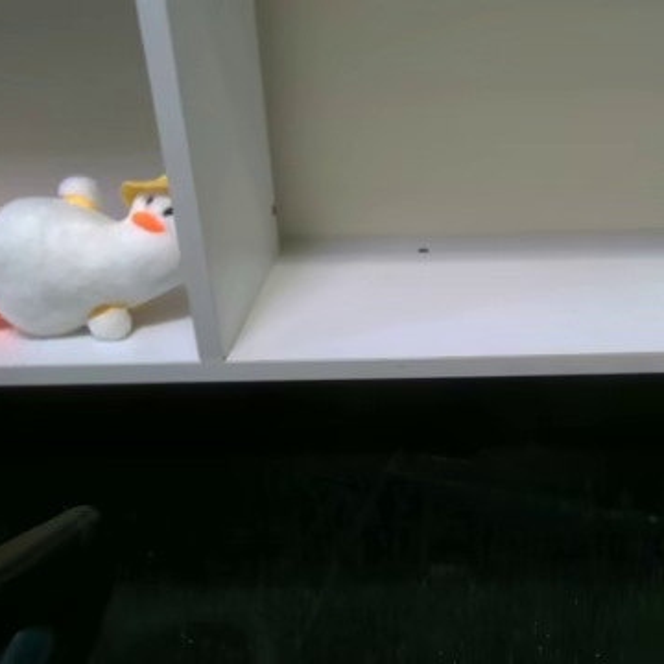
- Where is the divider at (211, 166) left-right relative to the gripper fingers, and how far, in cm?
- Left: 9.8 centimeters.
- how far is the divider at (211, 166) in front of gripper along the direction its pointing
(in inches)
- About 9.1 inches.
